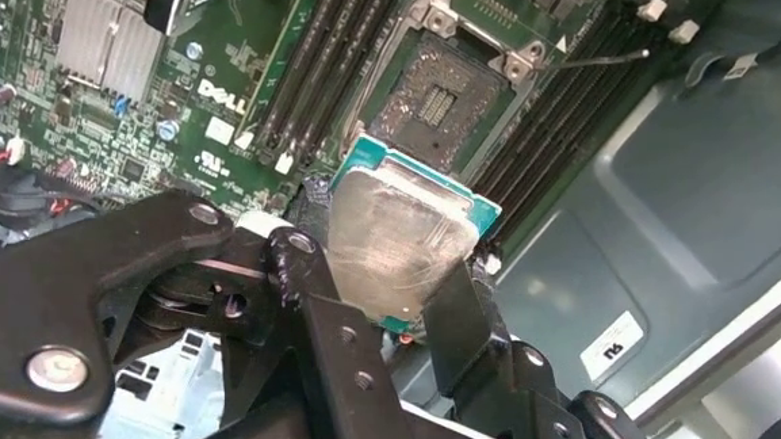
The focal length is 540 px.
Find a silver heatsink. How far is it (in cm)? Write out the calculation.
Location: (108, 46)
Endpoints: (91, 83), (121, 5)
Span in pixels = sqrt((121 - 91)^2 + (83 - 5)^2) = 84 px
Real span ≈ 4.2 cm
Depth = focal length * real span / span in pixels = 540 * 4.2 / 84 = 27.0 cm
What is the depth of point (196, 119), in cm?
28.7
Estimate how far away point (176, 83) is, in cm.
27.6
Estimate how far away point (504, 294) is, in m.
0.324
